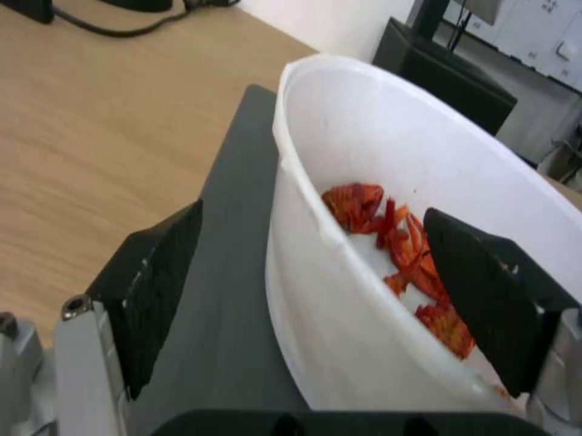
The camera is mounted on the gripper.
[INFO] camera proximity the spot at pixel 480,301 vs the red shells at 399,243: the spot at pixel 480,301
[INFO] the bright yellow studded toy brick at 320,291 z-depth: no bright yellow studded toy brick in view
